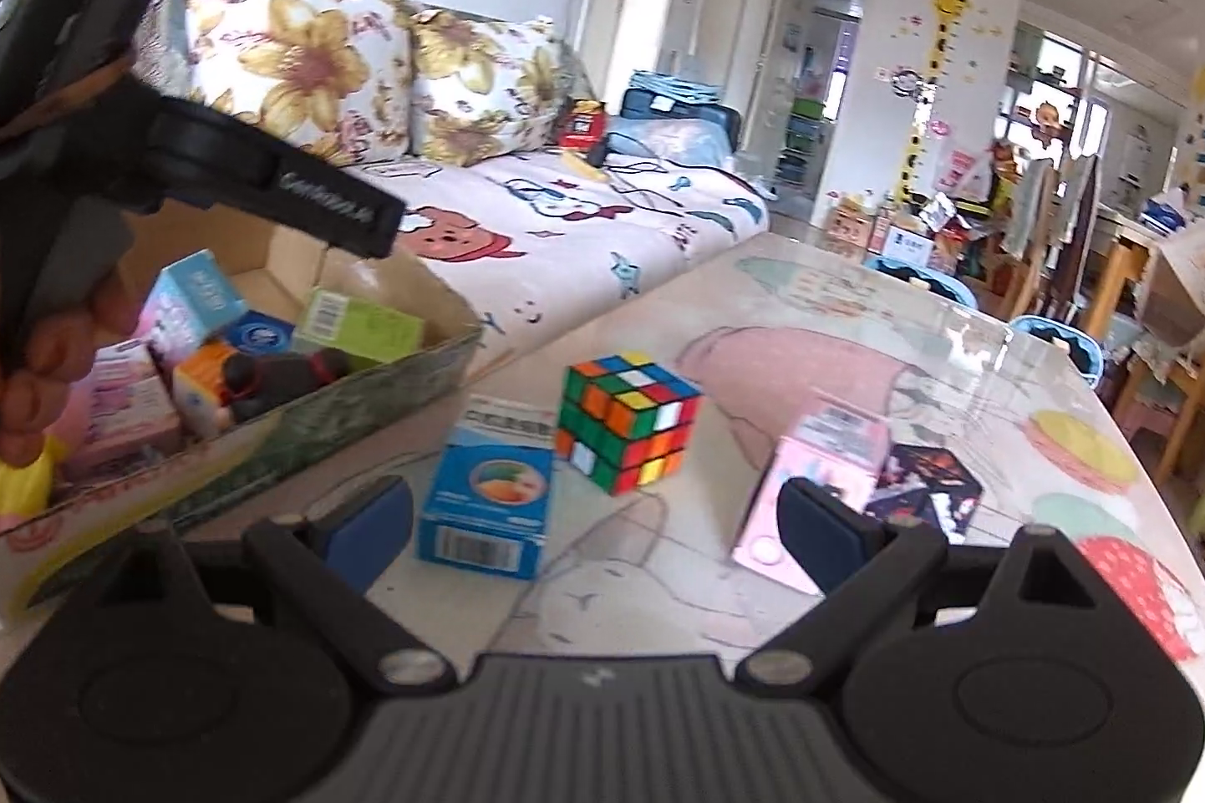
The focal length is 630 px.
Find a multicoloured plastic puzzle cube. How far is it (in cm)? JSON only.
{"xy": [626, 418], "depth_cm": 26.6}
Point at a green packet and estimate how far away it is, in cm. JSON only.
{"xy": [366, 331], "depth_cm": 30.0}
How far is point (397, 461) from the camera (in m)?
0.27
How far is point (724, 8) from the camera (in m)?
3.39
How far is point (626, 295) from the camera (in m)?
0.90
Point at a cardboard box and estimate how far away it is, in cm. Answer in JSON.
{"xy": [273, 267], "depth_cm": 40.5}
